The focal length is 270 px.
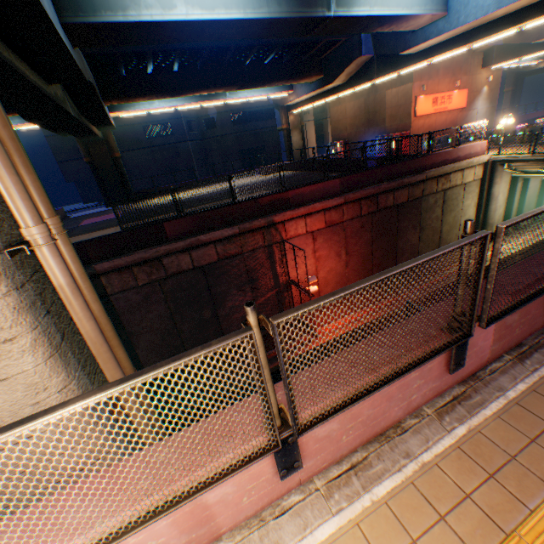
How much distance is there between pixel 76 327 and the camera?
3.72 metres

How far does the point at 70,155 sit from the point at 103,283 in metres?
33.8

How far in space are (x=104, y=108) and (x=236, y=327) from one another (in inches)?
656

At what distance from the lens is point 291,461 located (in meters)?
2.53

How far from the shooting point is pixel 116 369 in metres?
3.65

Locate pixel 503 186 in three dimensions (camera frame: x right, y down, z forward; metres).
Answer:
(16.03, -5.91, 18.83)

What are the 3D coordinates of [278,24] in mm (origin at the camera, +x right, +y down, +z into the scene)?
(272, -10583, 11617)

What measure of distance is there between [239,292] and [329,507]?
11.5 meters

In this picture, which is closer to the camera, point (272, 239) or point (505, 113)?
point (272, 239)

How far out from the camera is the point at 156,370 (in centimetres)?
152

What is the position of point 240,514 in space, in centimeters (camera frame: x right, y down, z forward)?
(-31, 232, 260)

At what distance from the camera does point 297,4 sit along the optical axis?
11.2m

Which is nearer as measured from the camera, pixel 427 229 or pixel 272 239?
pixel 272 239

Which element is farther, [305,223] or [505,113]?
[505,113]

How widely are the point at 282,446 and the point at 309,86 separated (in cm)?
3032

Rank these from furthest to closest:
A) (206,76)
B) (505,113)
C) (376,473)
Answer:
(505,113)
(206,76)
(376,473)

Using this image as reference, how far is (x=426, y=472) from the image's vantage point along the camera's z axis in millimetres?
2812

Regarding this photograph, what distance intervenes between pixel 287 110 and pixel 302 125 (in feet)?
8.73

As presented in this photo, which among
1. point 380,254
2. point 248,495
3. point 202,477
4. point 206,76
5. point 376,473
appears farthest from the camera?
point 206,76

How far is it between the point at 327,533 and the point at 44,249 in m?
3.97

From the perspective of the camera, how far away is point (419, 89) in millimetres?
24047

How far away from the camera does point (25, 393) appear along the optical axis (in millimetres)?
2871

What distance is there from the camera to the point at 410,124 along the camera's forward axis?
24891mm
